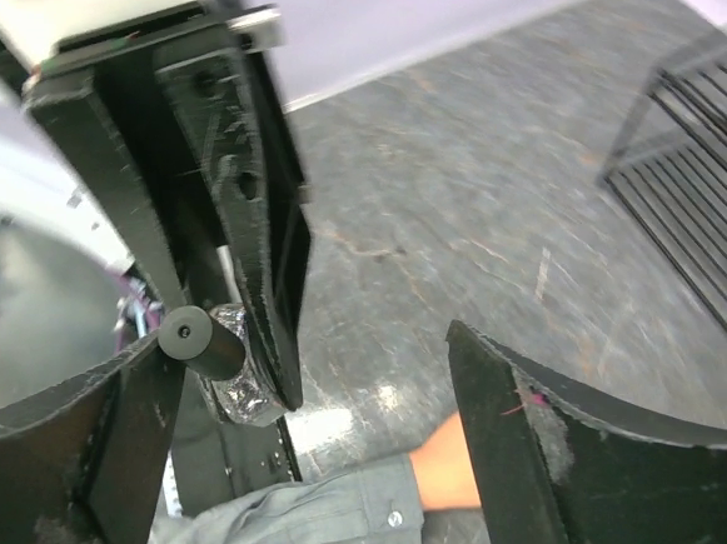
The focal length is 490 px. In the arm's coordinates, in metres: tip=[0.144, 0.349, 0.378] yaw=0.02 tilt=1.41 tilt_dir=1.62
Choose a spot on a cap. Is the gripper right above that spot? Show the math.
Cap: at (205, 344)
Going straight down, the gripper lands at: (389, 476)
Error right in the image ≈ -0.024 m
Error up in the image ≈ -0.012 m (measured parallel to the ground, though from here the point appears above the landing spot)
Image right, in the arm's axes = (cos(yaw), sin(yaw)) = (cos(0.02), sin(0.02)) = (1.000, 0.020)
Image up, in the arm's axes = (-sin(yaw), cos(yaw)) = (-0.020, 1.000)
Move = error right × image right + error up × image up = -0.024 × (1.000, 0.020) + (-0.012) × (-0.020, 1.000) = (-0.024, -0.012) m
Target = tip + move = (0.144, 0.349) + (-0.024, -0.012) = (0.120, 0.337) m
Length of the move = √((-0.024)² + (-0.012)²) = 0.027 m
Lined up (within 0.02 m)? 0.027 ≥ 0.02, so no
